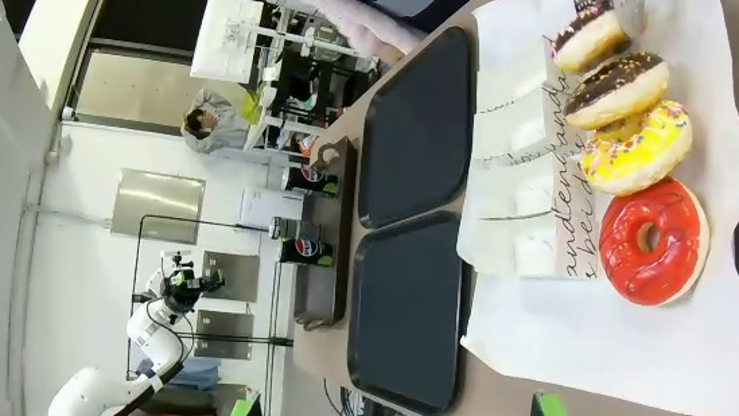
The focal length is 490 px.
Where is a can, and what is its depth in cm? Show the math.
Position in the image: (303, 252)
Endpoints: (279, 248), (332, 254)
Apparent size = sqrt((332 - 279)**2 + (254 - 248)**2) = 53 px
Physical size ~ 9.7 cm
Depth = focal length * physical size / apparent size = 490 * 9.7 / 53 = 89.7 cm
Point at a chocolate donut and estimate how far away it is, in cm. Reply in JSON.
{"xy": [629, 84], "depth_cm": 26.6}
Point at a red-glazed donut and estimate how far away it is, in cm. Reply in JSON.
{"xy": [649, 276], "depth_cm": 29.7}
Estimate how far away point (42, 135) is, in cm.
259.6
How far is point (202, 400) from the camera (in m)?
2.936
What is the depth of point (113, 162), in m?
2.942
